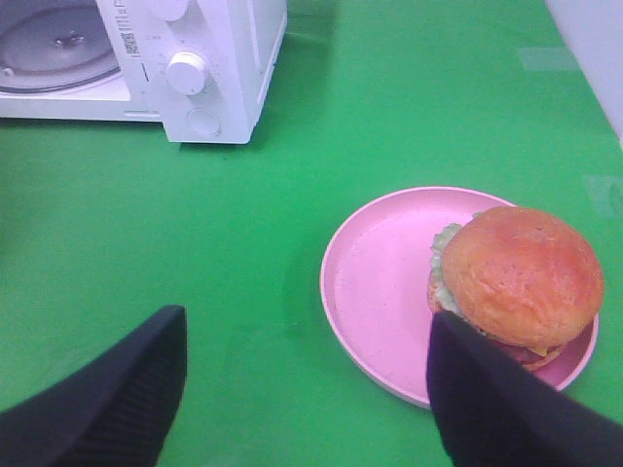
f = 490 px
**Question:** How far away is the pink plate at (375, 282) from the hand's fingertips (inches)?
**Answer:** 11.7 in

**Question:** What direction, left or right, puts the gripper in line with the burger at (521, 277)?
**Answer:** right

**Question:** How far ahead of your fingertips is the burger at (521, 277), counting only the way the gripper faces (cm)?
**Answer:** 16.7 cm

